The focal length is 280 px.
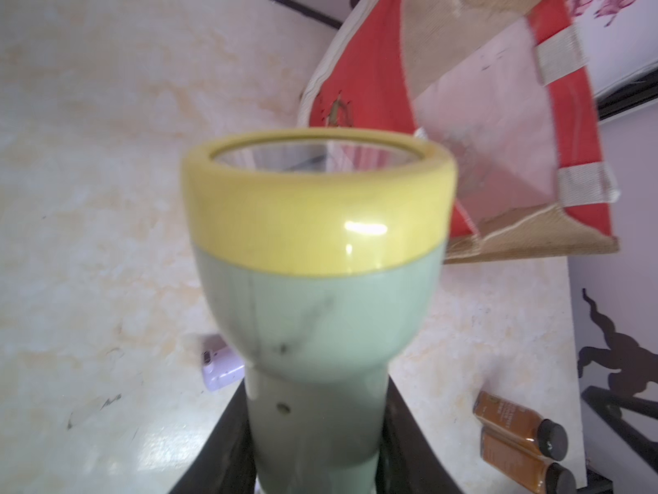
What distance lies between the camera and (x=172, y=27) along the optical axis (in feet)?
1.079

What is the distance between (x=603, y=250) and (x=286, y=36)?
44.9 cm

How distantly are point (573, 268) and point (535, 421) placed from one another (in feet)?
1.563

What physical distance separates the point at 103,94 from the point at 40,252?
17.4 cm

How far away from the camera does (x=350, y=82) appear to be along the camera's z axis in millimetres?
243

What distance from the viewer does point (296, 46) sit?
0.406 metres

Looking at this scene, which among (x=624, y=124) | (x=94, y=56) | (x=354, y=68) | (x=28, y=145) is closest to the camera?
(x=354, y=68)

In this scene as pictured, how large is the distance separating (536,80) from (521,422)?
0.422 m

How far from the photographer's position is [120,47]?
301mm

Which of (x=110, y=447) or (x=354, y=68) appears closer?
(x=354, y=68)

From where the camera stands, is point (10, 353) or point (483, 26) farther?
point (483, 26)

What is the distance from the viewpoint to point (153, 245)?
0.298 meters

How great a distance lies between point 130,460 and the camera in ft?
0.895

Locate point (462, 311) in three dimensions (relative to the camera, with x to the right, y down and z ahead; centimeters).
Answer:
(22.8, 10.2, 49.6)

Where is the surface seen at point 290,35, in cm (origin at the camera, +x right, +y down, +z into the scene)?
(-5.9, -30.0, 40.4)

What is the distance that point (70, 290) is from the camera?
0.860 feet

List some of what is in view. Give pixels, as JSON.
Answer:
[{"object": "pale green flashlight", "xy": [314, 299]}]

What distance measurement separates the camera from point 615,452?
626 millimetres
